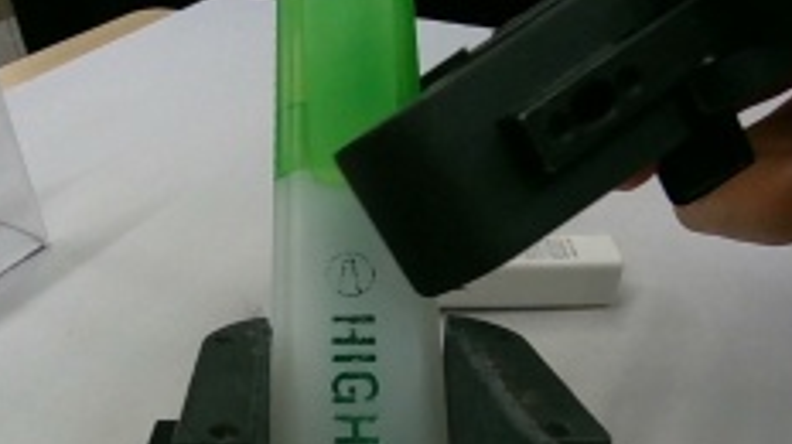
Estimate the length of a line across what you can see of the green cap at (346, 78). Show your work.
Real span ≈ 1.8 cm
Opposite edges: (278, 78), (418, 78)
Span in pixels = 418 - 278 = 140 px
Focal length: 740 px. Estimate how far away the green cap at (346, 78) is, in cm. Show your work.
Distance = focal length × real span / span in pixels = 740 × 1.8 / 140 = 9.5 cm
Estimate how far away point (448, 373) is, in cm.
9.0
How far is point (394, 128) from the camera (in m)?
0.075
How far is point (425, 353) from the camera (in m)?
0.086
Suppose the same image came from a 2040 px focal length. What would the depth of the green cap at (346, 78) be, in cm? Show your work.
Distance = focal length × real span / span in pixels = 2040 × 1.8 / 140 = 26.2 cm
